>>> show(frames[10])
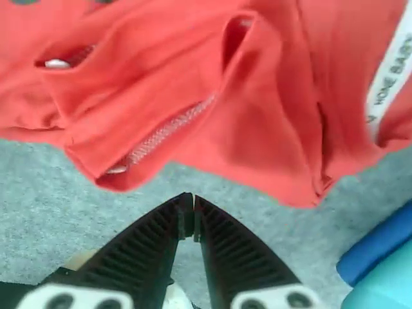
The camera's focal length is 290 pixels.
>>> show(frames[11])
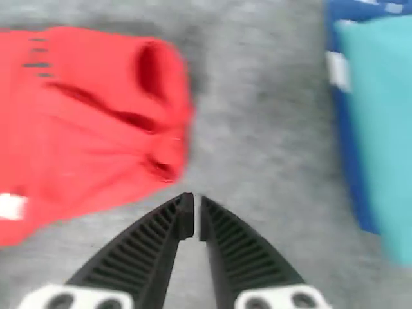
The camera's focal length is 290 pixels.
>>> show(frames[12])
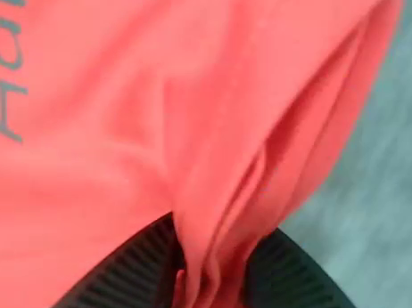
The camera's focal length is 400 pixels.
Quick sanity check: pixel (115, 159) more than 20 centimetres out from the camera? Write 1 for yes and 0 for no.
0

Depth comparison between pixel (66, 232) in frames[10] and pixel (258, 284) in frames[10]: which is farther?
Pixel (66, 232) in frames[10]

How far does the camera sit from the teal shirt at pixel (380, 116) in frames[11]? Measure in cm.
Roughly 17.6 centimetres

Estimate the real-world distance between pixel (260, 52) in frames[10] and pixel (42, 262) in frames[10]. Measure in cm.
Roughly 26.8 centimetres

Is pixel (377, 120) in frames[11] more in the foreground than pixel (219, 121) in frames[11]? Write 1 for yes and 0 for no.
1

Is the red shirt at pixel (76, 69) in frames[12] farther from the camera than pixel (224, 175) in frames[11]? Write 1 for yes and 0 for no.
0

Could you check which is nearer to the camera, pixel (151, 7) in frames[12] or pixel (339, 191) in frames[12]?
Pixel (151, 7) in frames[12]

